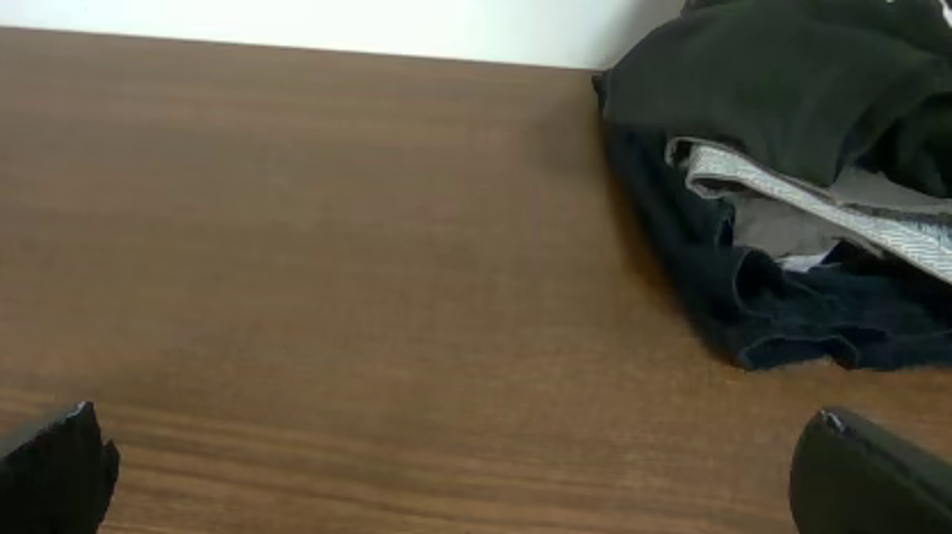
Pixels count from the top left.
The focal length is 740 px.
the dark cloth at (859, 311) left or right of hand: Right.
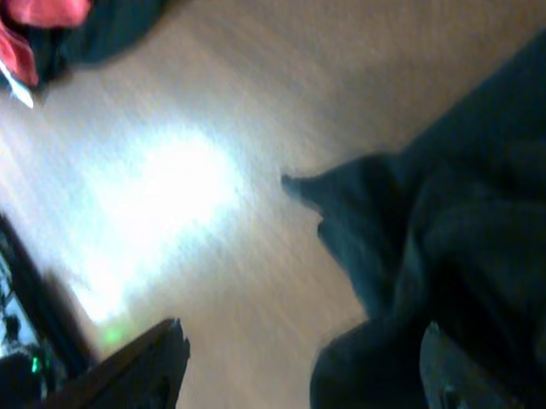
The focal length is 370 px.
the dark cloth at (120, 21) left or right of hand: Left.
